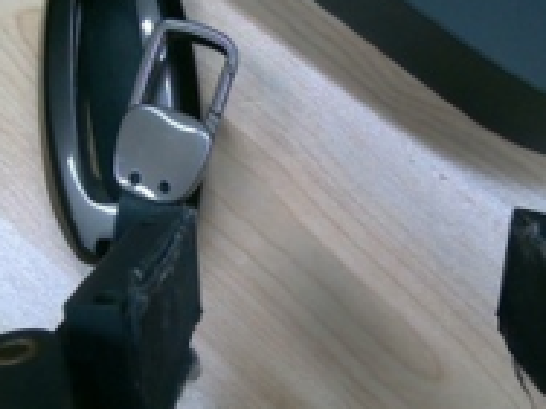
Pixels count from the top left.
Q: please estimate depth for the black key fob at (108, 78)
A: 138 millimetres
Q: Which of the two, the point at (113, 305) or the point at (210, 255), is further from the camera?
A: the point at (210, 255)
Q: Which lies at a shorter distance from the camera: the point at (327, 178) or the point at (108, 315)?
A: the point at (108, 315)
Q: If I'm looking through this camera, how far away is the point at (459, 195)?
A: 145 millimetres
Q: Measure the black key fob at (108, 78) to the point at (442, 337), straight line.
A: 108 millimetres
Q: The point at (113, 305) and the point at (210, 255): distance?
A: 78 millimetres
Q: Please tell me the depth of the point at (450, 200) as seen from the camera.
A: 145 millimetres
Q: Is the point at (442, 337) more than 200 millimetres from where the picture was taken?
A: nope
